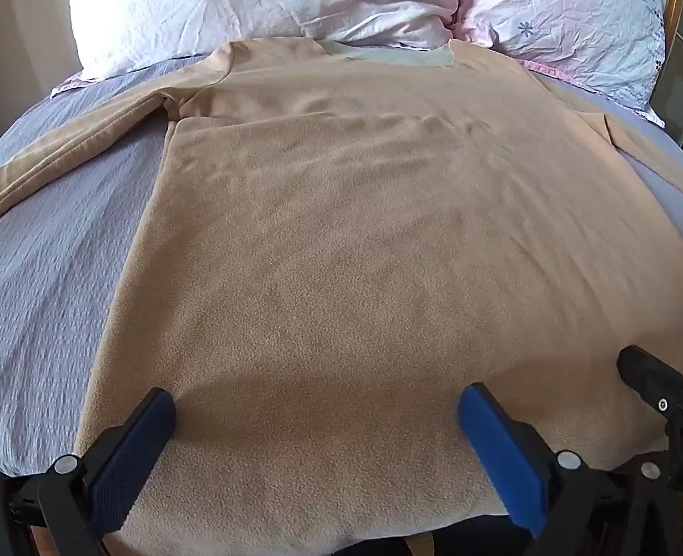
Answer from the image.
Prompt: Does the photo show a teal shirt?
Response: No

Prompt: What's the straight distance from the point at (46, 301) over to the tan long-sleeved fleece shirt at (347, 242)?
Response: 17.5 cm

